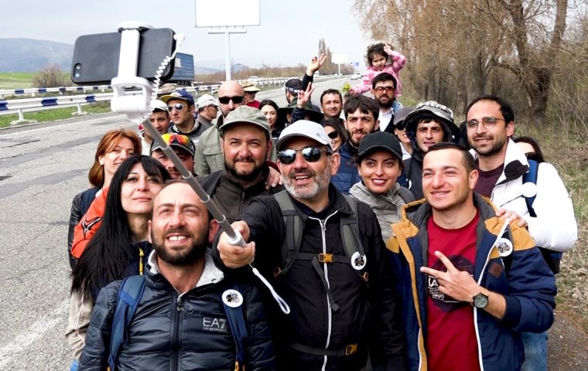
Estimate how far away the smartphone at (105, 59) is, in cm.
133.8
